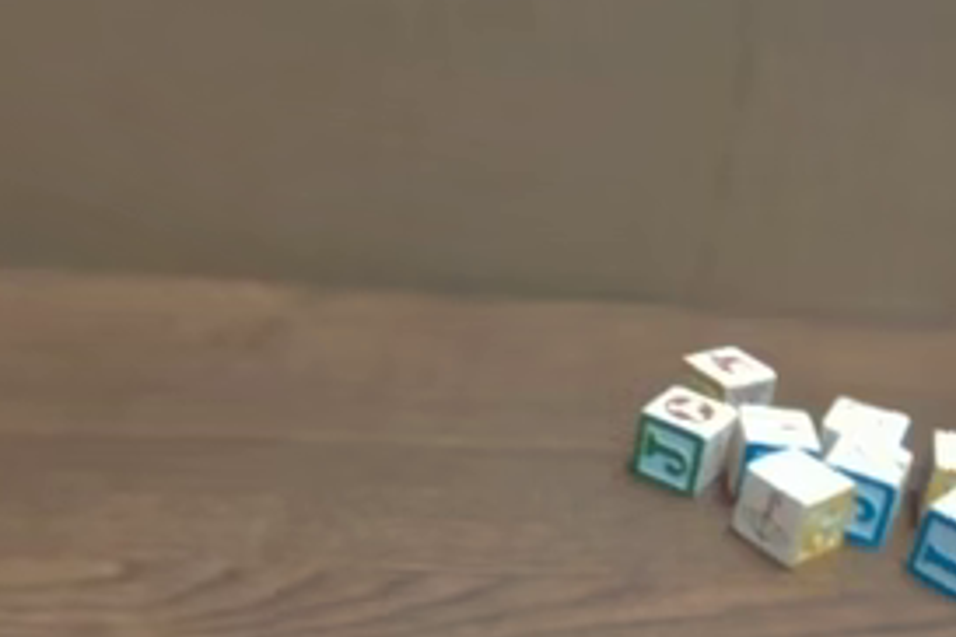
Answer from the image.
To pick up the stray cube at (793,512), how wide is it across? In centimeters, please. A rough figure will do. Return JSON. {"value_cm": 4}
